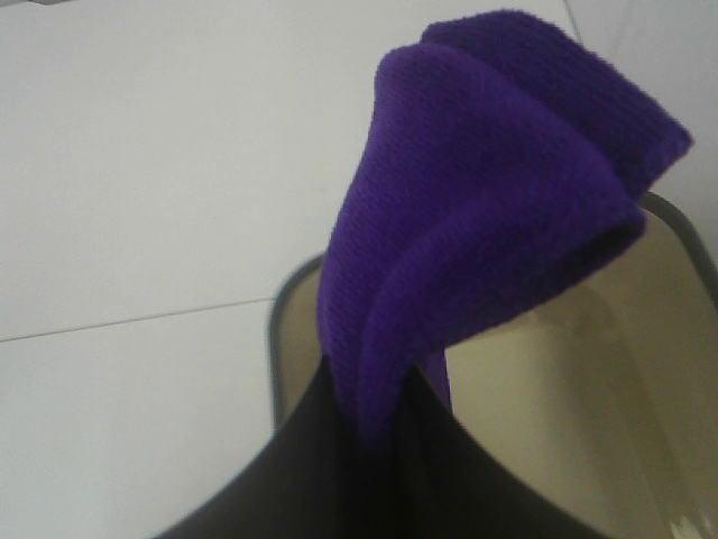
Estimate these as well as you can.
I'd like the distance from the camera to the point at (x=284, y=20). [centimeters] I'd estimate 58.9 cm.
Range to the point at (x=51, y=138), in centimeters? Roughly 59.4 cm.
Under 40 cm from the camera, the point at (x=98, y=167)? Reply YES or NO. NO
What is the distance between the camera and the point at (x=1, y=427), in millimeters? I'd estimate 509 mm.
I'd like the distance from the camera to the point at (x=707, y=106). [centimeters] Its depth is about 43.7 cm.
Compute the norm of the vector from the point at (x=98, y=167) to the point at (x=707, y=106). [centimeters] About 54.6 cm apart.
